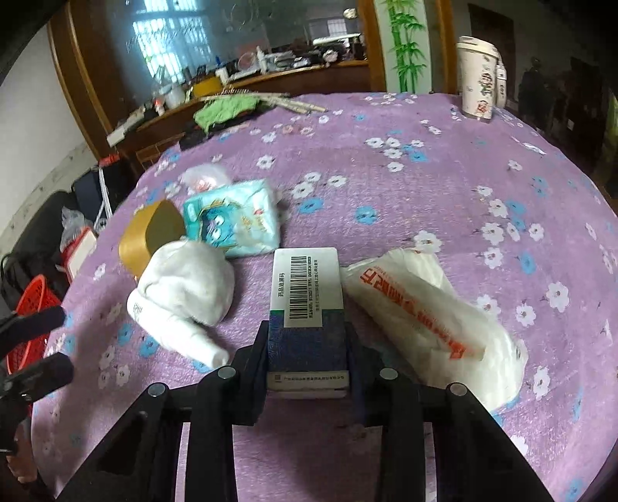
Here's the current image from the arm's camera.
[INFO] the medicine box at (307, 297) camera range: 11.0cm.
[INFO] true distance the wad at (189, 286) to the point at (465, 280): 17.5cm.
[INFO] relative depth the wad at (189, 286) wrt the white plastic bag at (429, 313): 2.2cm.
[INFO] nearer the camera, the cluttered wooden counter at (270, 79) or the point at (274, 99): The point at (274, 99).
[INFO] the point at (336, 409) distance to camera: 10.7cm.
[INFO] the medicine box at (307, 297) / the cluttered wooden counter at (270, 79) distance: 76.5cm.
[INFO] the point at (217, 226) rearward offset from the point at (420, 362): 7.8cm.
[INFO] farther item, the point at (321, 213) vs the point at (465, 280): The point at (321, 213).
